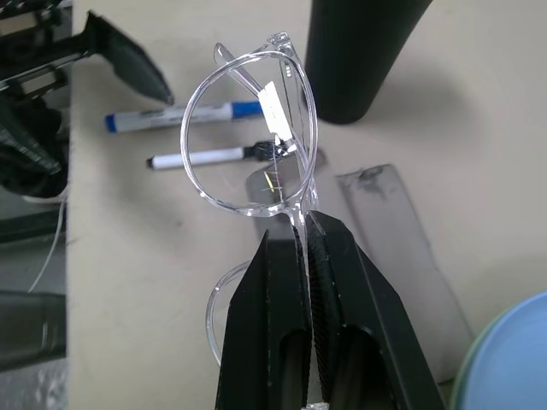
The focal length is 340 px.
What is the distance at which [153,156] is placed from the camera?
263 millimetres

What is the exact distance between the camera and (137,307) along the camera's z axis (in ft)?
0.70

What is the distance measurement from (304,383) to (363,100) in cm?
24.5

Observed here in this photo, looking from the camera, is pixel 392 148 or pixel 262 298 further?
pixel 392 148

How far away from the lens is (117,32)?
20.5 cm

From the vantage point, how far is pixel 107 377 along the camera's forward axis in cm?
19.6

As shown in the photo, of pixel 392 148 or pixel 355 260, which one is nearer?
pixel 355 260

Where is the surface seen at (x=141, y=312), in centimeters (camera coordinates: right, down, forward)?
(-8.1, 6.8, 21.3)

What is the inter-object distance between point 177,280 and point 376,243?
13.9cm

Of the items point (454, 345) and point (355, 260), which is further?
point (454, 345)

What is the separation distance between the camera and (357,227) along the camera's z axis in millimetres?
242

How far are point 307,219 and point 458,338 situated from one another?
7.03 inches

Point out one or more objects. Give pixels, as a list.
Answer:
- clear-framed glasses (246,162)

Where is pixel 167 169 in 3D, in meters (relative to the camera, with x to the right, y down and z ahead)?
(-0.078, -0.028, 0.261)

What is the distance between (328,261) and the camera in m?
0.07

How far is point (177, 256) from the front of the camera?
0.23m

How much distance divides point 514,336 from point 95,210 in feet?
0.95

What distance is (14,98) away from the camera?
0.615ft
